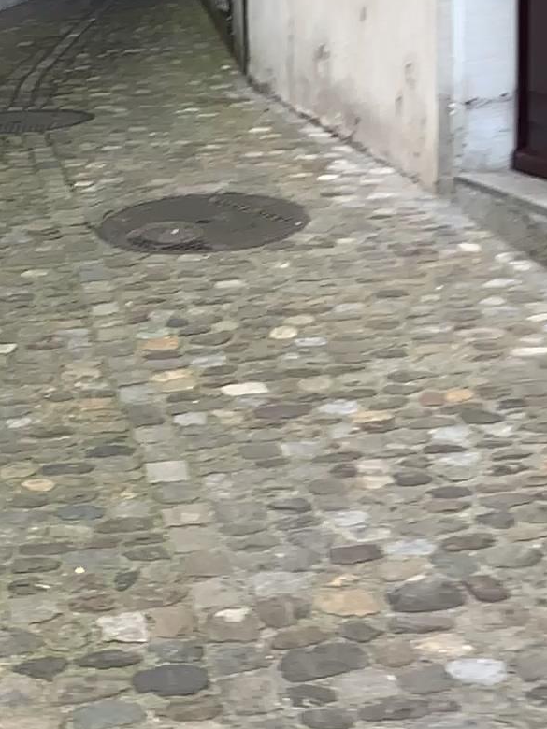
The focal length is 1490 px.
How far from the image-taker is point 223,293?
4.32 meters

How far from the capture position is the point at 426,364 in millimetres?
3756

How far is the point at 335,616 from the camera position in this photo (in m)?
2.66

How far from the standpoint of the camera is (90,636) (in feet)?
8.53

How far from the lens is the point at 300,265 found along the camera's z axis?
4.54 metres

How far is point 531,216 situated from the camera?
4.75 m

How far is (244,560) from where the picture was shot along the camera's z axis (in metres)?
2.85
